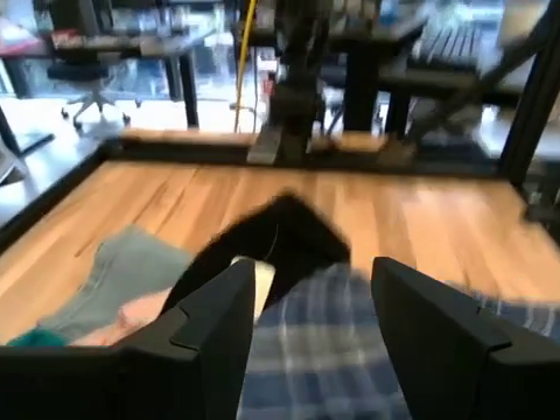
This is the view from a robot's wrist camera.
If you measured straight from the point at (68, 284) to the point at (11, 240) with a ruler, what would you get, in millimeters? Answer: approximately 143 millimeters
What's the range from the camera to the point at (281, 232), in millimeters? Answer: approximately 300 millimeters
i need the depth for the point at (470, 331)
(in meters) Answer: approximately 0.063 meters
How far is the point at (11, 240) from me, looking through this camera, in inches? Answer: approximately 20.2 inches
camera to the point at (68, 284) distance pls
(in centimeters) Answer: approximately 44.9 centimeters
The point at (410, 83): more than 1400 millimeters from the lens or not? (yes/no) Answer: no
